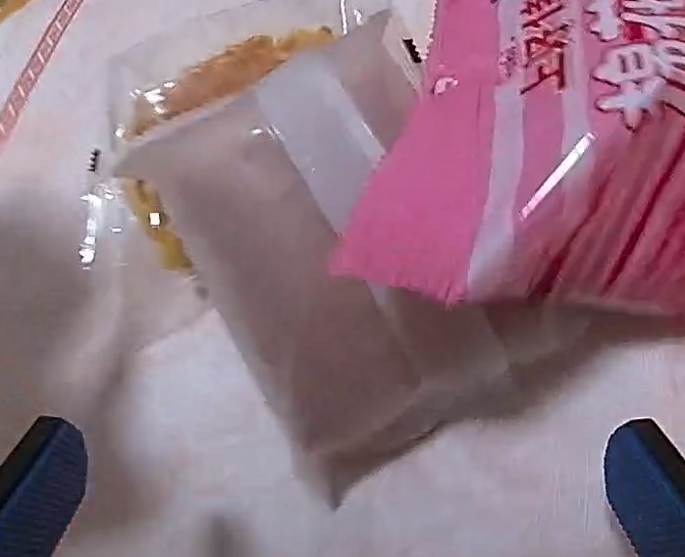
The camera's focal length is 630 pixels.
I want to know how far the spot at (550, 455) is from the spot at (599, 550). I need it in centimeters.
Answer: 2.3 centimeters.
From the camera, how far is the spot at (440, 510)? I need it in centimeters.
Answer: 12.4 centimeters.
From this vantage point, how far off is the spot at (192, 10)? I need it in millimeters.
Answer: 228 millimeters.
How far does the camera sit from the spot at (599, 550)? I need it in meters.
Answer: 0.108 meters.
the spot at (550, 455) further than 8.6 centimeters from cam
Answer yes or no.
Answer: Yes.
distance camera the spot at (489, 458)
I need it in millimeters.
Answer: 124 millimeters.
